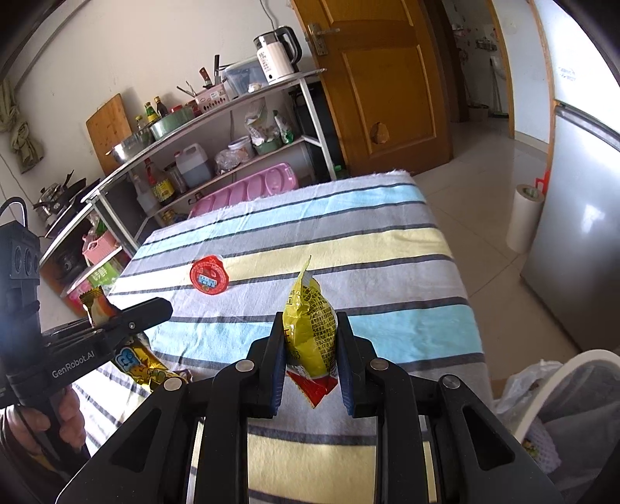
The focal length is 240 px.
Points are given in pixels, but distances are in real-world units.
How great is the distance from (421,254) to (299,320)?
0.539 ft

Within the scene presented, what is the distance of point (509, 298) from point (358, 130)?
998mm

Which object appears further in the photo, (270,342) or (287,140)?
(287,140)

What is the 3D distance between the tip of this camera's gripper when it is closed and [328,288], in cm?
9.1

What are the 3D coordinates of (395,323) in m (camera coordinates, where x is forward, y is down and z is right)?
(0.169, 0.048, 0.066)

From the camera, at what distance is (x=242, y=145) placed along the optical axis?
1087 millimetres

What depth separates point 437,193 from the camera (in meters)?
1.104

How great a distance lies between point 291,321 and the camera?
0.096 metres

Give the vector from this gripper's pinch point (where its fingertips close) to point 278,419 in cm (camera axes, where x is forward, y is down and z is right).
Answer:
(1.2, 7.6, -2.3)

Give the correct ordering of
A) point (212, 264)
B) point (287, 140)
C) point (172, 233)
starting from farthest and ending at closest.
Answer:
1. point (287, 140)
2. point (172, 233)
3. point (212, 264)

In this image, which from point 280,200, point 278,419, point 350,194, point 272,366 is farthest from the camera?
point 280,200

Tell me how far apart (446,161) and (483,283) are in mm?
1030

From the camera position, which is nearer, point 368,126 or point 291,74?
point 291,74

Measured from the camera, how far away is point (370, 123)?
1.037m

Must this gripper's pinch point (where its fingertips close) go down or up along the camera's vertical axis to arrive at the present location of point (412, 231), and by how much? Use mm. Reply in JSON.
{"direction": "up", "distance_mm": 68}

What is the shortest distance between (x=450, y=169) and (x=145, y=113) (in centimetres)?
184.0

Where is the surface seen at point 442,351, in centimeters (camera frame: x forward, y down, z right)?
(14.1, 6.3, 9.4)

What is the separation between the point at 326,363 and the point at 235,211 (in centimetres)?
36.3

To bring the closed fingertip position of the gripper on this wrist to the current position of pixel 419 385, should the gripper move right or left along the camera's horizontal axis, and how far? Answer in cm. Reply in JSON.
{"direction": "right", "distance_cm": 3.8}

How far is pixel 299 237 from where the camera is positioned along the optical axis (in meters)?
0.289

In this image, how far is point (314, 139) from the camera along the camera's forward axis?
103.9 centimetres

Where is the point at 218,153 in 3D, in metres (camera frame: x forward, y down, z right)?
(1.102, -0.564, -0.473)

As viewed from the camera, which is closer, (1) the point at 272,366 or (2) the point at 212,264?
(1) the point at 272,366

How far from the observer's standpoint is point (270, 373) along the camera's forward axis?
7.5cm

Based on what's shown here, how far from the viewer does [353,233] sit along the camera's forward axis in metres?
0.264

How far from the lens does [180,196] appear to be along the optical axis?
1113mm

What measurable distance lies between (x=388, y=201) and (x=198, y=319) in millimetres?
272
